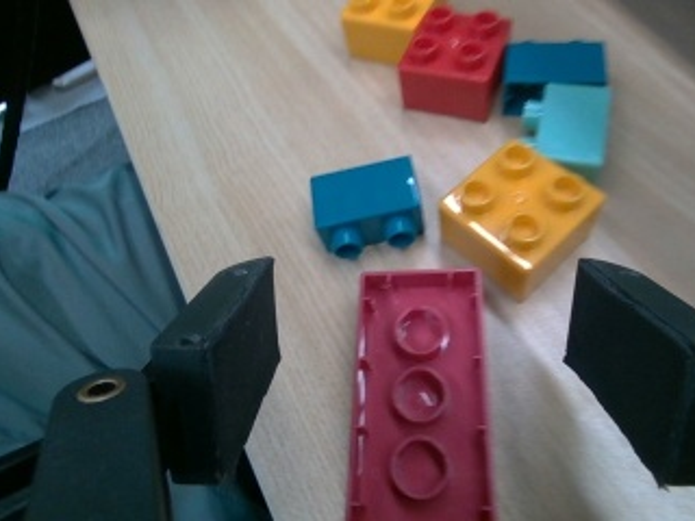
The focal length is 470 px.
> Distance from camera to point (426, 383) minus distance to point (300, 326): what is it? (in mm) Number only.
-25
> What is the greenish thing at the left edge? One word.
Cloth
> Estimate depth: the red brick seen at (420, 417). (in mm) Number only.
108
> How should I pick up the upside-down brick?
Close the fingers gently on its two long sides, then lift it straight up.
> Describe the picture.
Colourful plastic toy bricks lie on a pale wooden surface, with two dark gripper fingers reaching in from the sides.
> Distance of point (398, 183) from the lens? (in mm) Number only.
137
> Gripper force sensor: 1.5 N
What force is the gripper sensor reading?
1.5 N
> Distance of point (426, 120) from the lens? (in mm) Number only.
167
